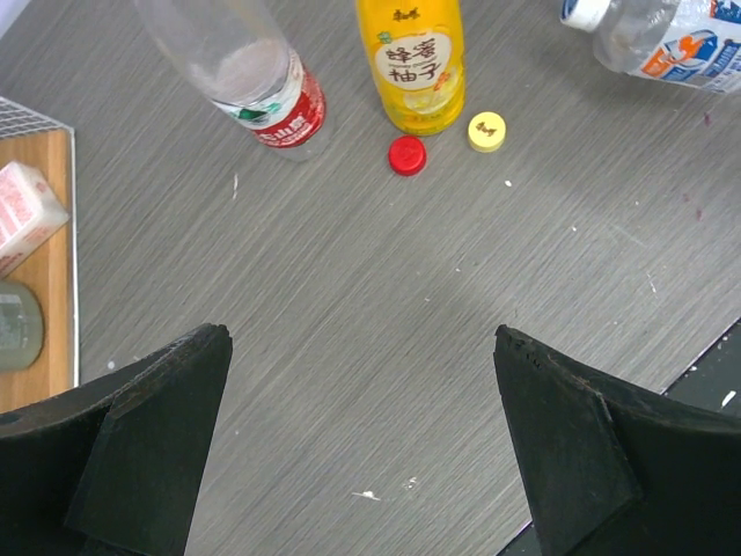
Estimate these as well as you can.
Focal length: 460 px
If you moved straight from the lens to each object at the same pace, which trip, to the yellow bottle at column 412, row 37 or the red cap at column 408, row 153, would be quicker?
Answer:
The yellow bottle.
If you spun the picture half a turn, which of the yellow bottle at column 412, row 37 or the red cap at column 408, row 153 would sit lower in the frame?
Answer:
The yellow bottle.
